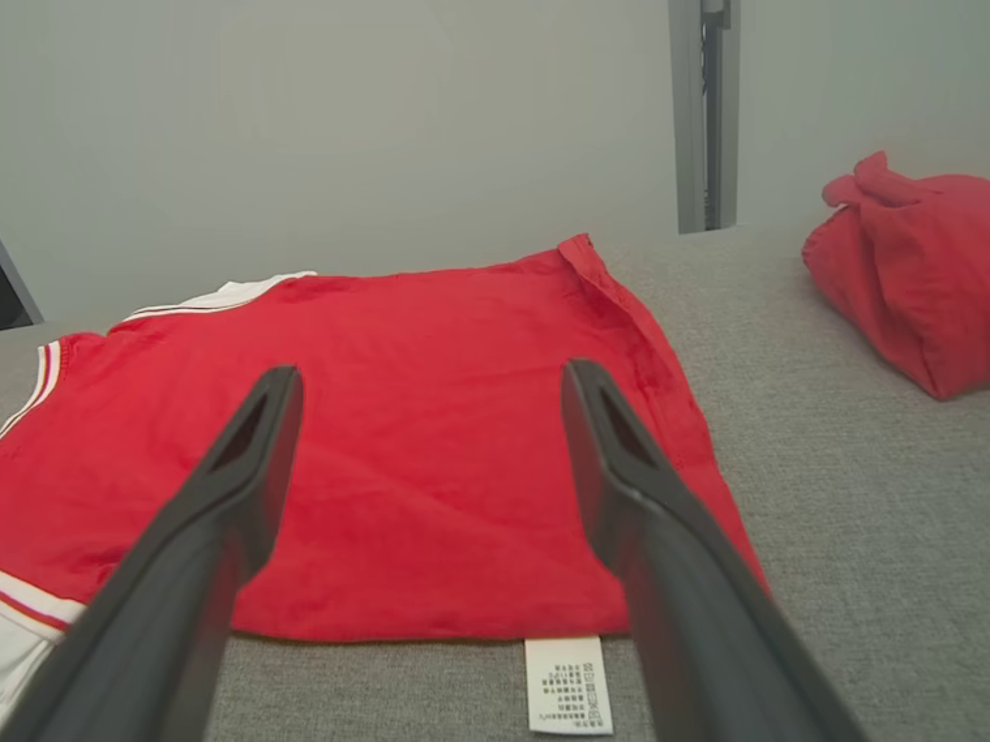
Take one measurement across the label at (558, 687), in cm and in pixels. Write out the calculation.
Physical size ≈ 2.4 cm
Edge pixels: (528, 689), (605, 685)
Apparent size = √((605 − 528)² + (689 − 685)²) = 77 px
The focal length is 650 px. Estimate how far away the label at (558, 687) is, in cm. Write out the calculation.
Depth = focal length × physical size / apparent size = 650 × 2.4 / 77 = 20.3 cm
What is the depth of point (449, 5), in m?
0.70
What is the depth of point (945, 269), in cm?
27.3
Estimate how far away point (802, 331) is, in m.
0.34
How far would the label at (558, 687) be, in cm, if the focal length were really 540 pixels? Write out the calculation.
Depth = focal length × physical size / apparent size = 540 × 2.4 / 77 = 16.8 cm
